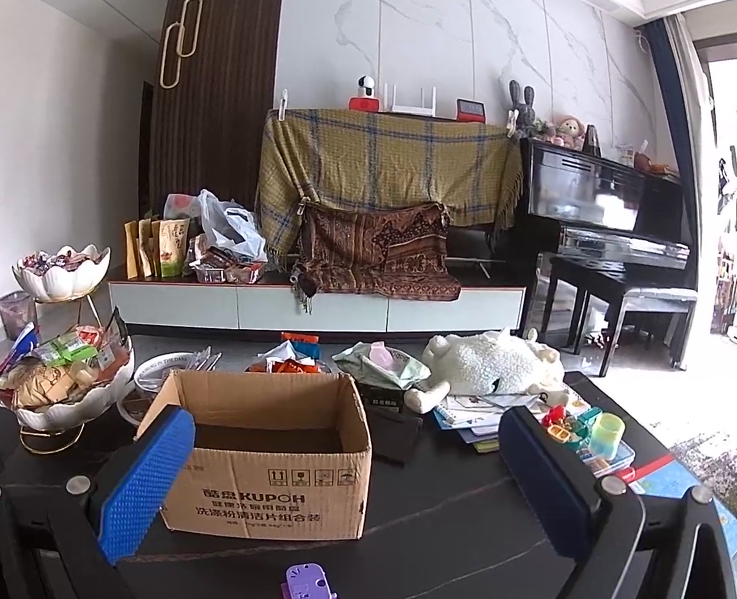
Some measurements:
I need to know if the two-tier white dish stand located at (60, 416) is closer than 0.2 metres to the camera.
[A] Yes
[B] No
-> B
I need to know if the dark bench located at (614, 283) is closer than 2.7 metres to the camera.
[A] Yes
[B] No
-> A
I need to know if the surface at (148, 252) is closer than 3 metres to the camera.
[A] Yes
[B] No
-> A
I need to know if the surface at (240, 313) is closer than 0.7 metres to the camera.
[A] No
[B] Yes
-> A
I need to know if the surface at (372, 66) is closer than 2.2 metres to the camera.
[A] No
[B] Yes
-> B
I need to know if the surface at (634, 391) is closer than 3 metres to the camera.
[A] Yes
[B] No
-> A
